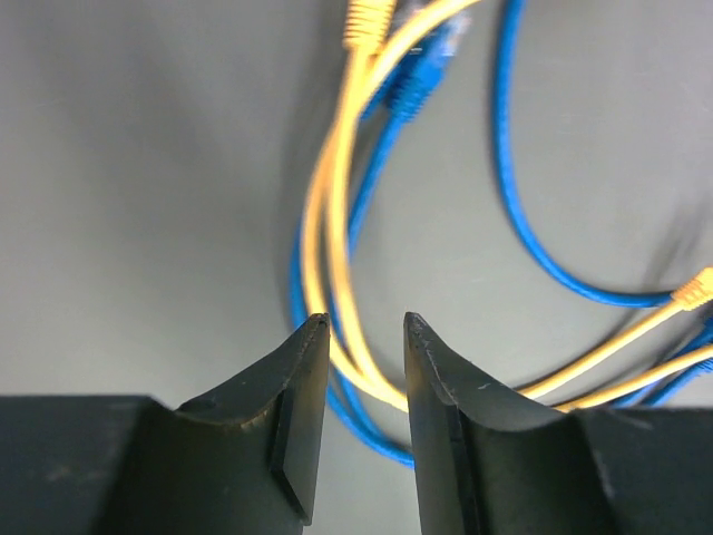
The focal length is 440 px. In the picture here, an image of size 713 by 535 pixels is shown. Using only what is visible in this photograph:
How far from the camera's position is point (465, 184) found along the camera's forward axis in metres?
0.191

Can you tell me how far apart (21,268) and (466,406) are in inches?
7.54

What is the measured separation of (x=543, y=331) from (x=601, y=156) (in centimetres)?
9.3

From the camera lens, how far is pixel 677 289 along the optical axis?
0.767ft

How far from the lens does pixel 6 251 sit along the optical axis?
174 millimetres

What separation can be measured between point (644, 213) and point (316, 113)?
164mm

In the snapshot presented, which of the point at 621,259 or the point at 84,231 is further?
the point at 621,259

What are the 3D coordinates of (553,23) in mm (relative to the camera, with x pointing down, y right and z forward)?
(-95, 74, 168)

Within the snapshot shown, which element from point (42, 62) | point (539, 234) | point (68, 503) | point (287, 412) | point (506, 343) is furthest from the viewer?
point (506, 343)

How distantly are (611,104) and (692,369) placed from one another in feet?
0.568

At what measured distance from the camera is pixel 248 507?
6.2 cm

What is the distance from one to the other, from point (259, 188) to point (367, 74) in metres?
0.062

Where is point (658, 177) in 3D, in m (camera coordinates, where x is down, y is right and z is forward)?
(-0.043, 0.140, 0.203)

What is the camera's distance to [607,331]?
0.240 metres

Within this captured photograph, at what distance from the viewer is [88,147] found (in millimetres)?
163

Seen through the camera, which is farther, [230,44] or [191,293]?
[191,293]

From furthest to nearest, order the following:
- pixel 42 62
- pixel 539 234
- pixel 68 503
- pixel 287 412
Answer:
pixel 539 234, pixel 42 62, pixel 287 412, pixel 68 503

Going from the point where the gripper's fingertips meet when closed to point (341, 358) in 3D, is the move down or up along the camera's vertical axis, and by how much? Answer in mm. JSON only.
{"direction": "down", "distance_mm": 24}

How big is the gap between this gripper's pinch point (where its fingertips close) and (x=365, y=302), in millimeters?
60

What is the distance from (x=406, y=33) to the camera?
0.152m

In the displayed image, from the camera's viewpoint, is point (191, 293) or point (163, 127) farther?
point (191, 293)

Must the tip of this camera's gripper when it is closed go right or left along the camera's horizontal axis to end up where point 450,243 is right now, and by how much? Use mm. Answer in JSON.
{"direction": "right", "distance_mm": 40}

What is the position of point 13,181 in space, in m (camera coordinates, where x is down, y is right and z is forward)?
(-0.033, -0.133, 0.164)

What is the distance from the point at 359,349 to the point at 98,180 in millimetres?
124

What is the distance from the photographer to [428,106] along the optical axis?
17.5 centimetres

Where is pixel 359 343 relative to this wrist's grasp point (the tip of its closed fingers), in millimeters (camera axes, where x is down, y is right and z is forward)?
(13, -2, 35)

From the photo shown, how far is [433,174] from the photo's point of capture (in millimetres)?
187
